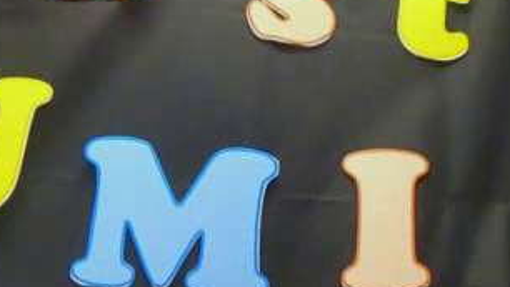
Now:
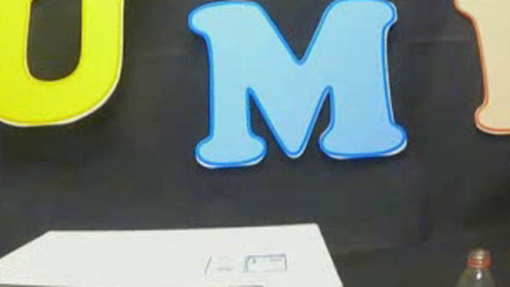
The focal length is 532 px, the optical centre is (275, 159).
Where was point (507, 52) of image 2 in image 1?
[386, 216]
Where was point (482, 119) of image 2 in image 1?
[349, 278]
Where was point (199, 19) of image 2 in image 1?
[94, 149]
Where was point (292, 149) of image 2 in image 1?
[158, 282]
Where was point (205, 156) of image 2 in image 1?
[79, 274]
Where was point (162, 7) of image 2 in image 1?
[65, 132]
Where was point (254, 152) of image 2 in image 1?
[122, 279]
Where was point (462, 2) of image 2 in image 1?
[350, 163]
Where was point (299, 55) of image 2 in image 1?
[178, 198]
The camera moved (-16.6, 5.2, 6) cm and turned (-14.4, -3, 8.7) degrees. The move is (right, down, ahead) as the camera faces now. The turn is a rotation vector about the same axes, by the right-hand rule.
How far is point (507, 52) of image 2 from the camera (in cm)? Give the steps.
In image 1: (386, 216)
Lens distortion: too large to triangulate
Depth by eye ≈ 85.8 cm
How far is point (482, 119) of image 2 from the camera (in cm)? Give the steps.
In image 1: (349, 278)
Lens distortion: too large to triangulate
Depth by eye ≈ 86.0 cm
